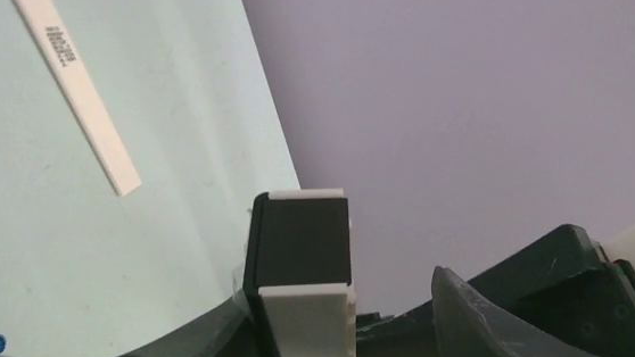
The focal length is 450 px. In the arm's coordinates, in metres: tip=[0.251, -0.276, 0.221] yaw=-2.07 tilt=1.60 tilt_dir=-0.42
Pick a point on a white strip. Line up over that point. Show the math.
White strip: at (35, 6)
Where the gripper would land: (357, 262)
Offset right in the picture ≈ -0.070 m
Offset up in the picture ≈ 0.218 m
Picture right, in the arm's axes = (cos(yaw), sin(yaw)) = (cos(-2.07), sin(-2.07)) = (-0.479, -0.878)
Picture up, in the arm's axes = (-sin(yaw), cos(yaw)) = (0.878, -0.479)
Move = offset right · picture right + offset up · picture up = -0.070 · (-0.479, -0.878) + 0.218 · (0.878, -0.479) = (0.225, -0.043) m
New position = tip + move = (0.251, -0.276) + (0.225, -0.043) = (0.476, -0.319) m
Length of the move = √(0.225² + (-0.043)²) = 0.229 m
Lined up already (within 0.02 m)? 0.229 ≥ 0.02, so no
